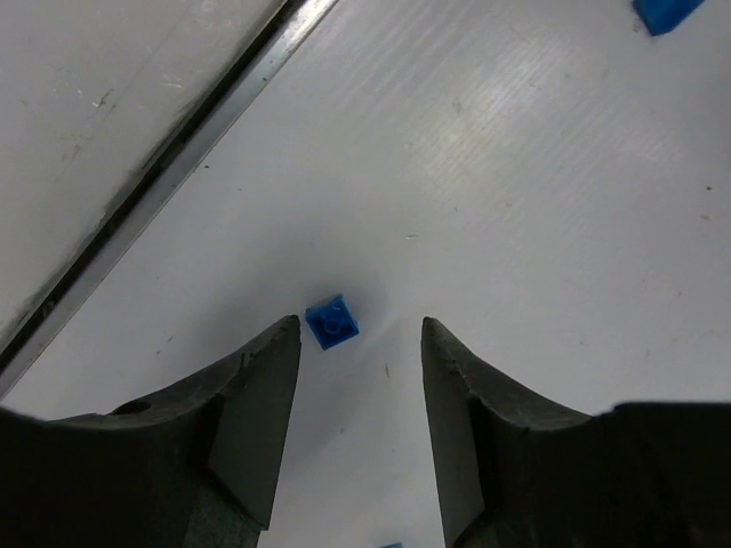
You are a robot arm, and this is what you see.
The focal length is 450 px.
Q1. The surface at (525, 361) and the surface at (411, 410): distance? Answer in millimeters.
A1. Estimated: 55 millimeters.

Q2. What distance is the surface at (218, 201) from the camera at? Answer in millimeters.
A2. Approximately 166 millimeters.

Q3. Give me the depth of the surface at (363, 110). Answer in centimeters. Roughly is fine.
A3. About 16 centimeters from the camera.

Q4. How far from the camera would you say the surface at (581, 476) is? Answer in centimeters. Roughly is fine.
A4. Looks like 4 centimeters.

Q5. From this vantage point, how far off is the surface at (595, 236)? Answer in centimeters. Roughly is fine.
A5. The surface at (595, 236) sits about 19 centimeters away.

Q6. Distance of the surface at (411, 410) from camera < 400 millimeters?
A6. yes

